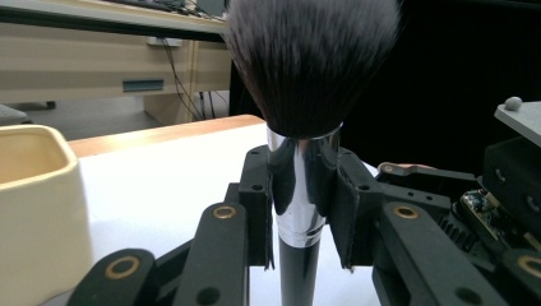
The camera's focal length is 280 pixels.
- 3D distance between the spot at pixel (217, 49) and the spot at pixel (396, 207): 173.7 centimeters
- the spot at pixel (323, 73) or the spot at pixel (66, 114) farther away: the spot at pixel (66, 114)
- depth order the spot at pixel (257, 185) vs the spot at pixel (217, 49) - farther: the spot at pixel (217, 49)
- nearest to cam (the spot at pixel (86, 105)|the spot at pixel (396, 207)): the spot at pixel (396, 207)
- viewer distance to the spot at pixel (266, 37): 6.2 centimeters
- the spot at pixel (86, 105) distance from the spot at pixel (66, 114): 19.5 centimeters
